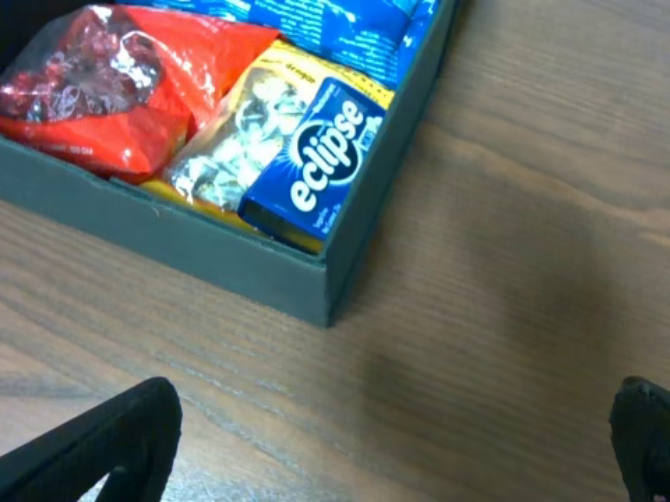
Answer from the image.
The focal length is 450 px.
[request] If the photo were mistakenly rotated 180 degrees and then flipped top-to-bottom, which side of centre would the red bag seen at [119, 78] be on, right or left?
[reply] right
[request] Which way, right or left, is the correct direction to pan the camera to centre the red bag seen at [119, 78]?
[reply] left
